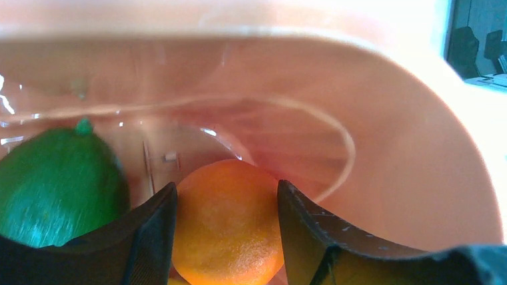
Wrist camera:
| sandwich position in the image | No sandwich visible. |
